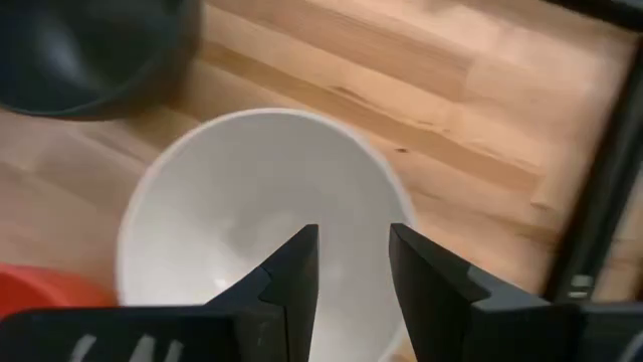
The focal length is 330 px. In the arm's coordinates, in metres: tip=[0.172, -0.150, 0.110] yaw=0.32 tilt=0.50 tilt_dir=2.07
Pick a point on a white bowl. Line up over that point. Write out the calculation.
White bowl: at (263, 216)
Spot straight below the gripper: (358, 231)
Gap right in the image ≈ -0.066 m
Gap up in the image ≈ 0.010 m
Image right, in the arm's axes = (cos(yaw), sin(yaw)) = (cos(0.32), sin(0.32)) = (0.949, 0.315)
Image up, in the arm's axes = (-sin(yaw), cos(yaw)) = (-0.315, 0.949)
Move = gap right * image right + gap up * image up = -0.066 * (0.949, 0.315) + 0.010 * (-0.315, 0.949) = (-0.066, -0.011) m
Target = tip + move = (0.172, -0.150) + (-0.066, -0.011) = (0.106, -0.161) m
Length of the move = sqrt((-0.066)^2 + (-0.011)^2) = 0.067 m
Already lined up (within 0.02 m)? 0.067 >= 0.02, so no
